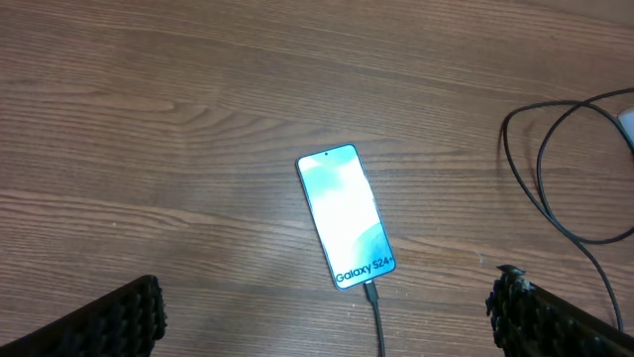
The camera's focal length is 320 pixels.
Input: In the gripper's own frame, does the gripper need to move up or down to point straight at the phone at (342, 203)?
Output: Down.
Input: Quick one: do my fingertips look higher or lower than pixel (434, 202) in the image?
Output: Lower.
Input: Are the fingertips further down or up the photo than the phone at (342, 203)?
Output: Down.
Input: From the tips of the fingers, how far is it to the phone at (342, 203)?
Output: 28.1 cm.
